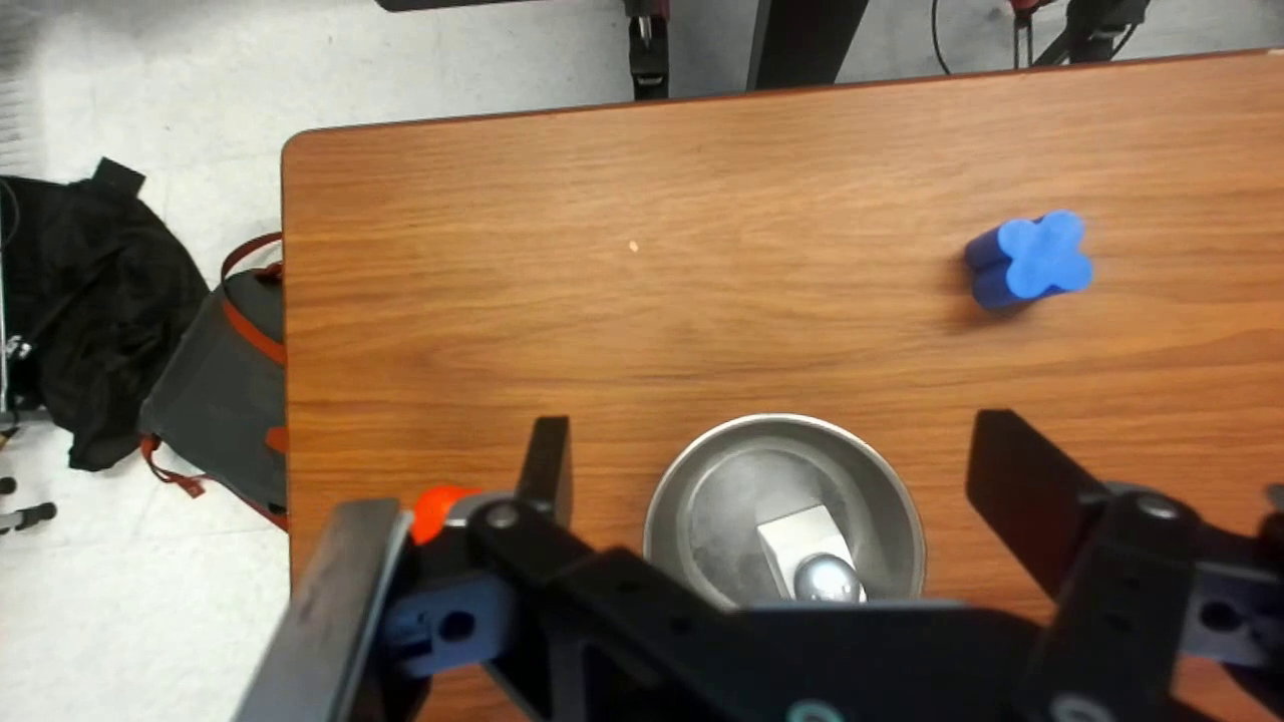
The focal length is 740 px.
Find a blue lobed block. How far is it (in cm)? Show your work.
Position in the image: (1027, 262)
Opposite edges: (1019, 218), (1036, 299)
Apparent size = √((1036 - 1019)² + (299 - 218)²) = 83 px
Actual size ≈ 3.7 cm
Depth = focal length × actual size / apparent size = 740 × 3.7 / 83 = 33.0 cm
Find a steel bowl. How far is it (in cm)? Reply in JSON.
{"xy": [773, 464], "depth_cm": 36.8}
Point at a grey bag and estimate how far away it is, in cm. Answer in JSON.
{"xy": [216, 399], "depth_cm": 107.5}
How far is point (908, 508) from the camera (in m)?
0.313
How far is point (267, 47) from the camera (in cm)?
119.7
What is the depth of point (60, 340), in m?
1.158
